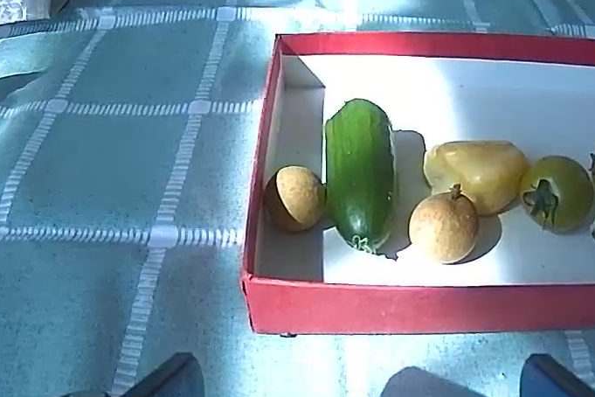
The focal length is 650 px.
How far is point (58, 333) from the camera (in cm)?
24.1
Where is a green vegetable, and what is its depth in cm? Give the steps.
Position in the image: (362, 181)
Edges: (326, 177), (395, 175)
Size in pixels = sqrt((395 - 326)^2 + (177 - 175)^2) = 69 px
Physical size ≈ 3.0 cm
Depth = focal length * physical size / size in pixels = 650 * 3.0 / 69 = 28.3 cm
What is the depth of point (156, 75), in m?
0.39
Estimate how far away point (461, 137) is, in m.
0.35
